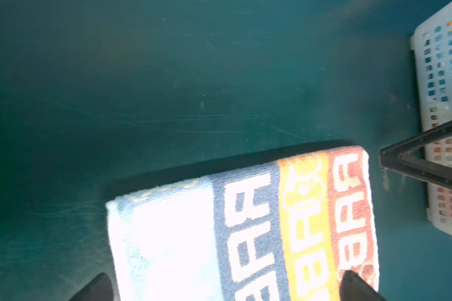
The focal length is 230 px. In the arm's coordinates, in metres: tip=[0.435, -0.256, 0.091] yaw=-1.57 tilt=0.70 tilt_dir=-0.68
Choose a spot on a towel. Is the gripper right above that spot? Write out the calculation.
Towel: pixel (242, 244)
Where the gripper would land: (177, 229)
Gap right in the image ≈ 0.054 m
Gap up in the image ≈ -0.019 m
Image right, in the arm's axes = (cos(yaw), sin(yaw)) = (cos(-1.57), sin(-1.57)) = (0.001, -1.000)
Image up, in the arm's axes = (-sin(yaw), cos(yaw)) = (1.000, 0.001)
Move = gap right · image right + gap up · image up = 0.054 · (0.001, -1.000) + (-0.019) · (1.000, 0.001) = (-0.019, -0.054) m
Goal = tip + move = (0.435, -0.256) + (-0.019, -0.054) = (0.416, -0.310) m
Distance to move = √((-0.019)² + (-0.054)²) = 0.057 m
Lined up (within 0.02 m)? 0.057 ≥ 0.02, so no
